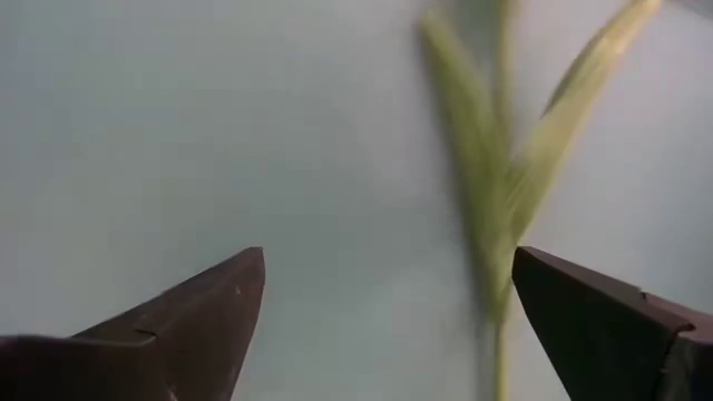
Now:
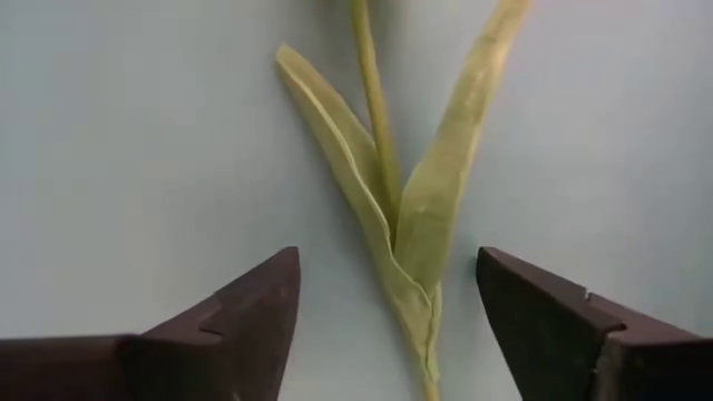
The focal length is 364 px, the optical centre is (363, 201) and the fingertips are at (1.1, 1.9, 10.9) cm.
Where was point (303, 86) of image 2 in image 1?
[442, 50]
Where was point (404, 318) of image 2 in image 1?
[489, 263]
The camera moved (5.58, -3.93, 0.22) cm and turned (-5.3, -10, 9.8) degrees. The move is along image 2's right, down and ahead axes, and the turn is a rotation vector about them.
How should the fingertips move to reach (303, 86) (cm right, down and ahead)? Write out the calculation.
In image 1: (442, 50)
Lens distortion: small
Corrected for the turn = (442, 50) rotated by (5.3, 10, -9.8) degrees = (484, -18)
Parallax in x = 484 − 303 = 181 px
Pixels from centre = 484 − 363 = 121 px
Depth = (focal length × move right − pixels from centre × move ahead) / parallax = (364 × 5.58 − 121 × 0.22) / 181 = (2031.12 − 26.62) / 181 = 2004.5 / 181 = 11.1 cm
Right of the camera = (x − centre x) × depth / focal length = (303 − 363) × 11.1 / 364 = -1.8 cm
Down from the camera = (y − centre y) × depth / focal length = (86 − 201) × 11.1 / 364 = -3.5 cm
From the fingertips = (right, down, depth) − fingertips = (-1.8, -3.5, 11.1) − (1.1, 1.9, 10.9) = (-2.9, -5.4, 0.2) cm
Would the fingertips close on that exact spot? no
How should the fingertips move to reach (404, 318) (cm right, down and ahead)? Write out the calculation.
In image 1: (489, 263)
Lens distortion: small
Corrected for the turn = (489, 263) rotated by (5.3, 10, -9.8) degrees = (570, 203)
Parallax in x = 570 − 404 = 166 px
Pixels from centre = 570 − 363 = 207 px
Depth = (focal length × move right − pixels from centre × move ahead) / parallax = (364 × 5.58 − 207 × 0.22) / 166 = (2031.12 − 45.54) / 166 = 1985.58 / 166 = 12.0 cm
Right of the camera = (x − centre x) × depth / focal length = (404 − 363) × 12.0 / 364 = 1.4 cm
Down from the camera = (y − centre y) × depth / focal length = (318 − 201) × 12.0 / 364 = 3.9 cm
From the fingertips = (right, down, depth) − fingertips = (1.4, 3.9, 12.0) − (1.1, 1.9, 10.9) = (0.3, 2.0, 1.1) cm
Would the fingertips close on that exact spot? no
